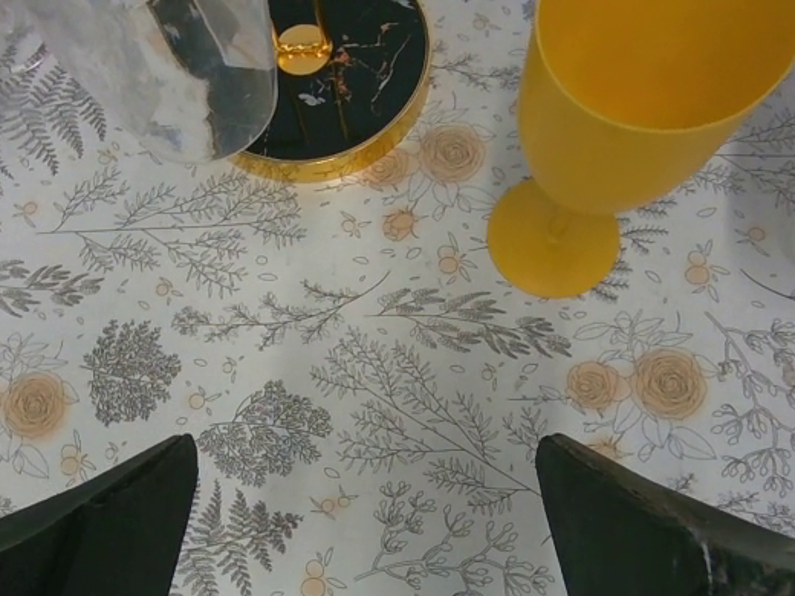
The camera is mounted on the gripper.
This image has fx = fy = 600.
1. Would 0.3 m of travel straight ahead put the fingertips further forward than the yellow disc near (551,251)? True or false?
true
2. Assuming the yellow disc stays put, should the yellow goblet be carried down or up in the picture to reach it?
down
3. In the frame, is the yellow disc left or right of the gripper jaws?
right
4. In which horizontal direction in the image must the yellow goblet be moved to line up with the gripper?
left
